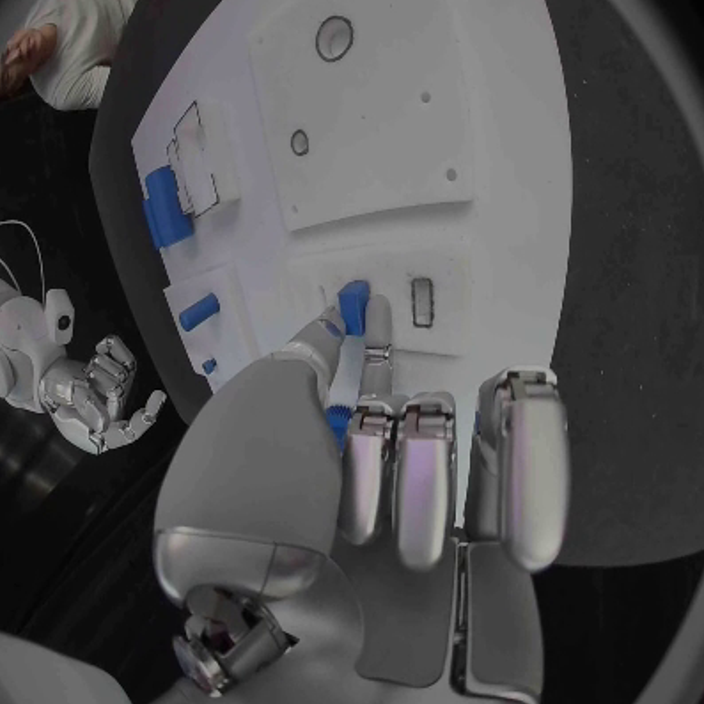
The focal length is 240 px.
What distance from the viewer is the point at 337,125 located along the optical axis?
0.105 m

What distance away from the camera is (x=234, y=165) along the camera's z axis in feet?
0.477

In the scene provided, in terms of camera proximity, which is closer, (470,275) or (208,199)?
(470,275)

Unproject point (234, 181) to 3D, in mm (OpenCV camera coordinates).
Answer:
(-82, -101, 148)

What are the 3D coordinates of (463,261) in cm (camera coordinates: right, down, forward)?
(5.5, -3.6, 11.1)

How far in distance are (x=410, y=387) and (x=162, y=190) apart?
24.1 cm

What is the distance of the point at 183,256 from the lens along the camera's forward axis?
21.1 centimetres

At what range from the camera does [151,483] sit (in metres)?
0.836

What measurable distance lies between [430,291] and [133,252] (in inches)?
16.03

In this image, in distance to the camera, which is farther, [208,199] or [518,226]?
[208,199]

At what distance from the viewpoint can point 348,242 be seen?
139mm

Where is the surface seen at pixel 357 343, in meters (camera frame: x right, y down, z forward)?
(0.004, -0.005, 0.168)

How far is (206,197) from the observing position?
144 millimetres

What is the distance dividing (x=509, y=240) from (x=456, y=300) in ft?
0.123

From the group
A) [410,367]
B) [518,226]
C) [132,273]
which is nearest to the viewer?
[518,226]

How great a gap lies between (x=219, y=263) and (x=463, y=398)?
0.216 meters

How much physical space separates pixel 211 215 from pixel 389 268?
0.514 ft

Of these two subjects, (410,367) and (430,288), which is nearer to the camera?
(430,288)

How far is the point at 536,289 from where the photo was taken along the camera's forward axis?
0.104 m

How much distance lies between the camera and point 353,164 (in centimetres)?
11.1

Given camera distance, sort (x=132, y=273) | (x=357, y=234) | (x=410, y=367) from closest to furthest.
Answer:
(x=357, y=234) < (x=410, y=367) < (x=132, y=273)

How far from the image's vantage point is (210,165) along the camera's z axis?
0.434ft

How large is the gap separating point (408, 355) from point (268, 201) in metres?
0.125
